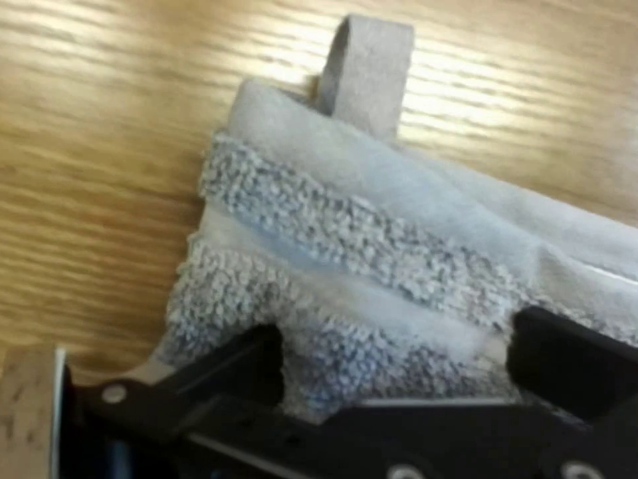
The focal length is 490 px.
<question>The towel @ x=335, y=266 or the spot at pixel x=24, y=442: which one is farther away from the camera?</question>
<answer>The more distant is the towel @ x=335, y=266.</answer>
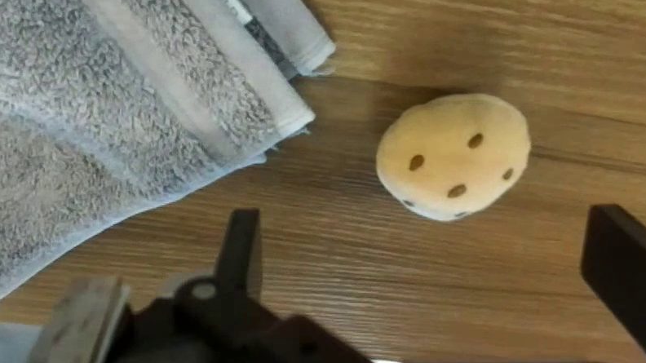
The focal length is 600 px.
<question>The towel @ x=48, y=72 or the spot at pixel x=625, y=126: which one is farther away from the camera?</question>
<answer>The more distant is the spot at pixel x=625, y=126.</answer>
